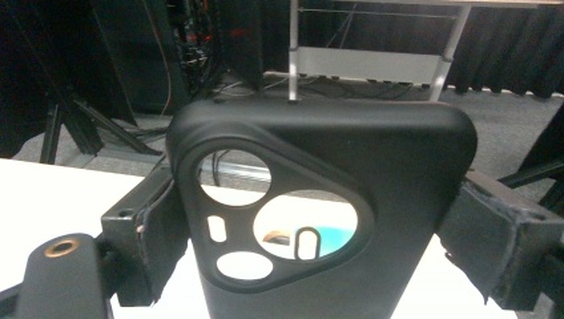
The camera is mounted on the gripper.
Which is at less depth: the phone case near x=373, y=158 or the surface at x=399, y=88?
The phone case near x=373, y=158.
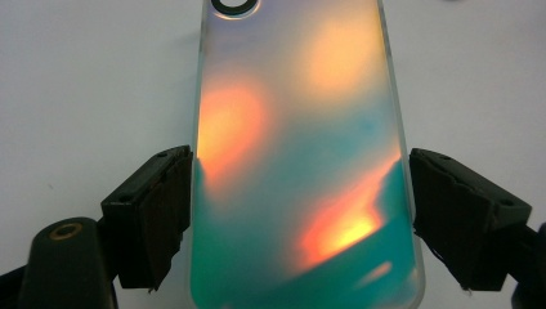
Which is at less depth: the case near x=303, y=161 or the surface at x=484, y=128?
The case near x=303, y=161.
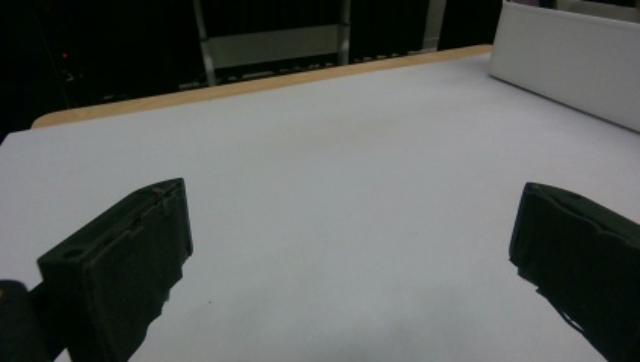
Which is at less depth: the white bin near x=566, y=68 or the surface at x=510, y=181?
The surface at x=510, y=181.
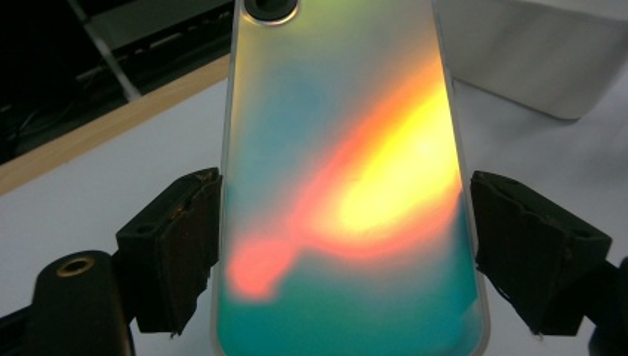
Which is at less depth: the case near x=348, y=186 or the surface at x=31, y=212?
The case near x=348, y=186.
